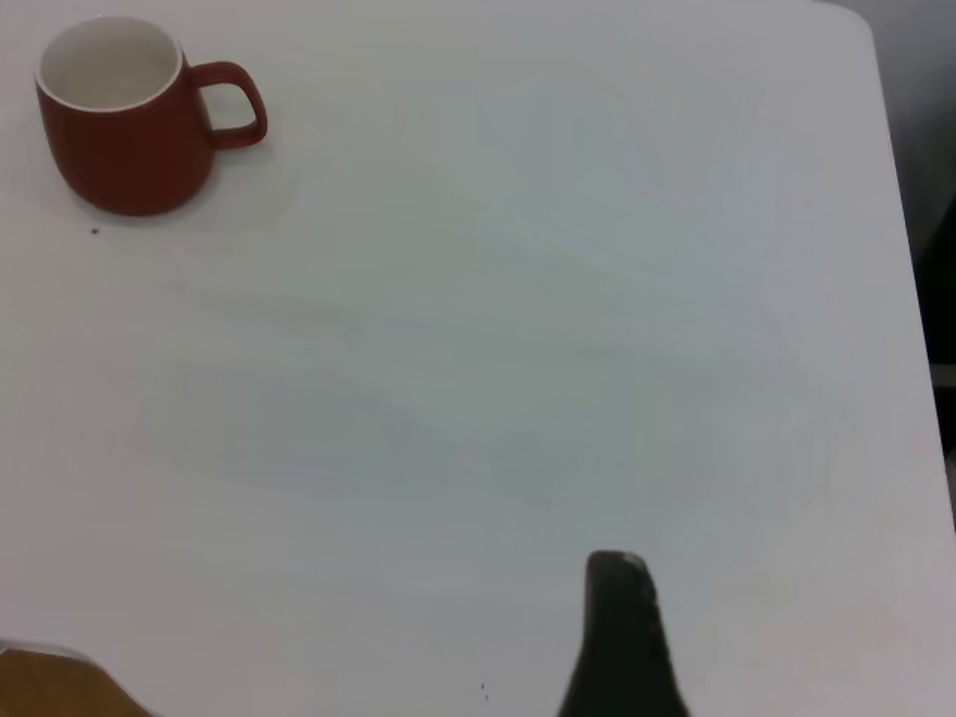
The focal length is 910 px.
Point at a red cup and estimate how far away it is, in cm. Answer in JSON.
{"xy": [127, 142], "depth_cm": 50.8}
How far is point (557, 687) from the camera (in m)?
0.45
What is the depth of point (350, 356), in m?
0.53
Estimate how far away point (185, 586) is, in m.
0.46
